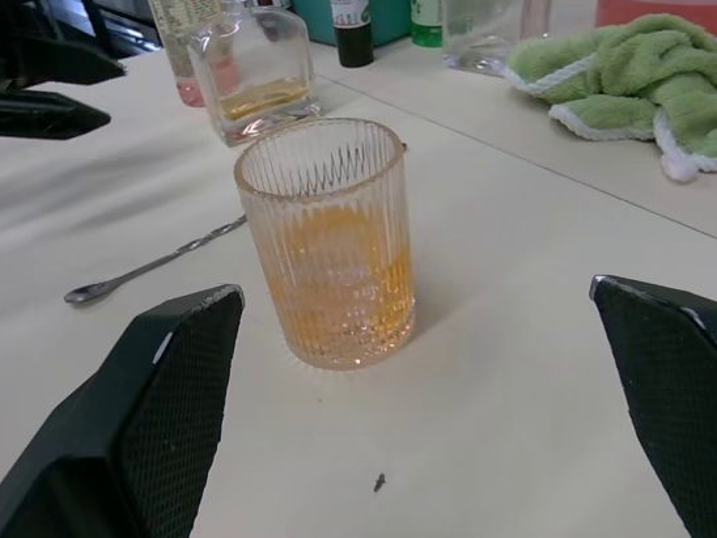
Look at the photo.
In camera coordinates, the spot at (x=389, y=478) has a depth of 19 centimeters.
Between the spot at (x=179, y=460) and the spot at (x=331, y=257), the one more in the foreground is the spot at (x=179, y=460).
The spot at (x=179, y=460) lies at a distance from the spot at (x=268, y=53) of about 39 centimeters.
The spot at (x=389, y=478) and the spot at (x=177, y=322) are 14 centimeters apart.
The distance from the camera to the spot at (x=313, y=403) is 22 centimeters.
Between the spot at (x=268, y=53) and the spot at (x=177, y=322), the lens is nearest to the spot at (x=177, y=322).
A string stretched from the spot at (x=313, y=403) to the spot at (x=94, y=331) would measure 13 centimeters.
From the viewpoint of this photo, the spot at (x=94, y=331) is 27 centimeters away.
